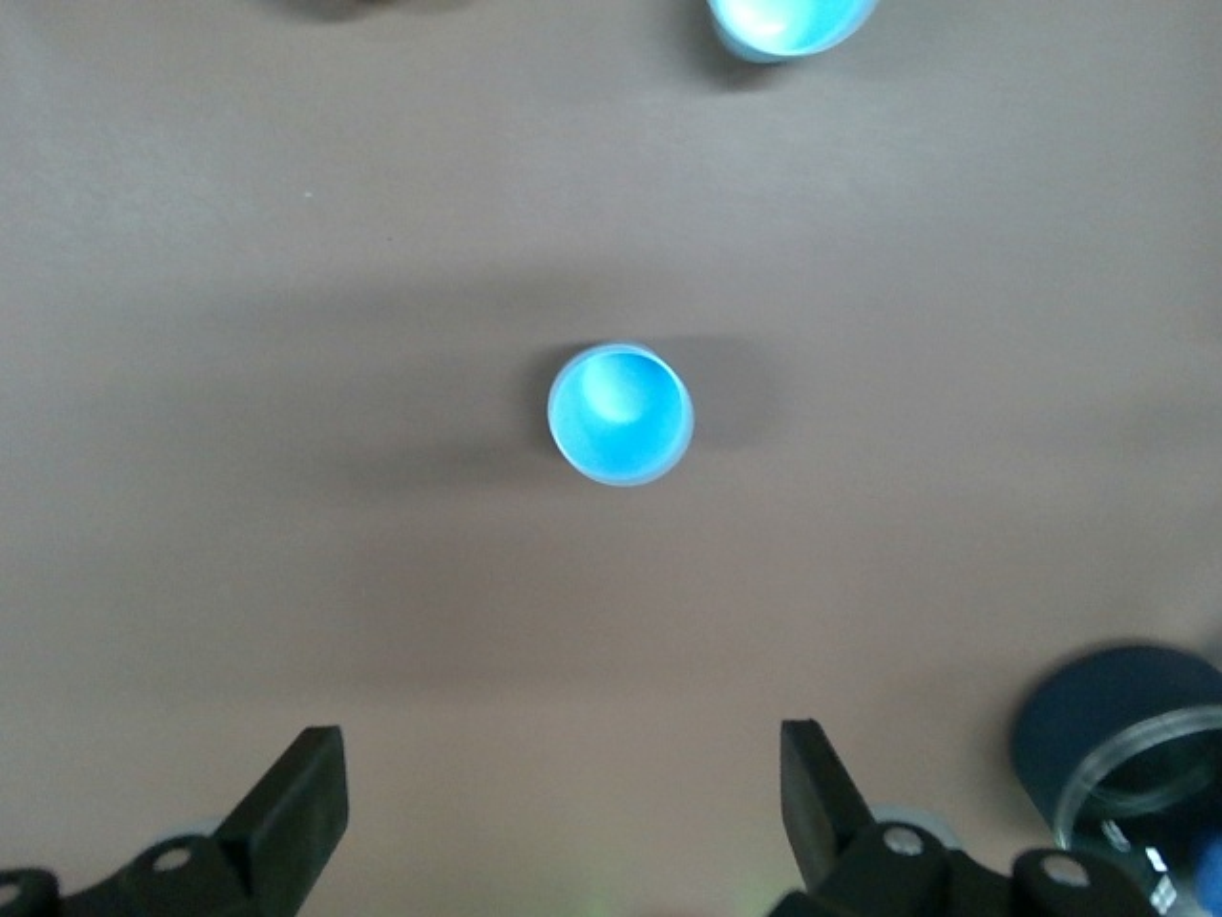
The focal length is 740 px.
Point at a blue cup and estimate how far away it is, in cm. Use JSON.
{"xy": [621, 419], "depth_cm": 45.2}
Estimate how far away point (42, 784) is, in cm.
60.4
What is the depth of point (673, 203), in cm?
43.1
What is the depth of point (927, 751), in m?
0.547
